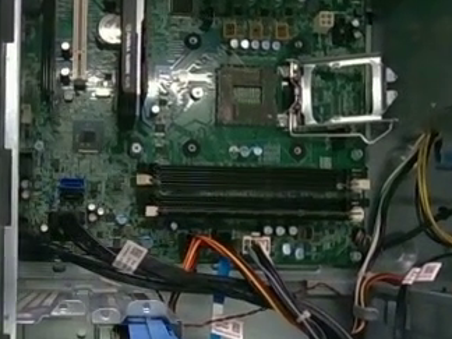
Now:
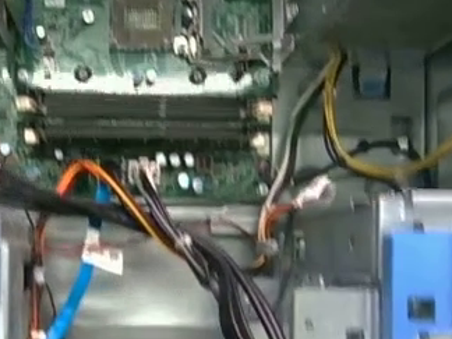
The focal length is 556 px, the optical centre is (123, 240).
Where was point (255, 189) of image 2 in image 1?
[349, 254]
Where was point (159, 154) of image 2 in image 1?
[267, 225]
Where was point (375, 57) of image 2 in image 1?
out of view
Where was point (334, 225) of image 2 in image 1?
out of view
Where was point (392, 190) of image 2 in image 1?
out of view
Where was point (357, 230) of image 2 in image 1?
out of view
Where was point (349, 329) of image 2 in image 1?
out of view
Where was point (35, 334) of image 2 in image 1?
out of view
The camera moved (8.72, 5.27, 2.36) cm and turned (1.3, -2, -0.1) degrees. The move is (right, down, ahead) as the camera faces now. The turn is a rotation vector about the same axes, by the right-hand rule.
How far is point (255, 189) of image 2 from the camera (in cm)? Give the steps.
Match in image 1: (349, 254)
Lens distortion: small
Without the rotation = (349, 254) rotated by (-1.3, 2, 0.1) degrees = (372, 267)
Parallax in x = 372 - 255 = 117 px
Pixels from centre = 372 - 123 = 249 px
Depth = (focal length · move right - pixels from centre · move ahead) / parallax = (556 · 8.72 - 249 · 2.36) / 117 = (4848.32 - 587.64) / 117 = 4260.68 / 117 = 36.4 cm
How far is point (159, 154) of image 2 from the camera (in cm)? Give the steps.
Match in image 1: (267, 225)
Lens distortion: small
Without the rotation = (267, 225) rotated by (-1.3, 2, 0.1) degrees = (288, 238)
Parallax in x = 288 - 159 = 129 px
Pixels from centre = 288 - 123 = 165 px
Depth = (focal length · move right - pixels from centre · move ahead) / parallax = (556 · 8.72 - 165 · 2.36) / 129 = (4848.32 - 389.4) / 129 = 4458.92 / 129 = 34.6 cm
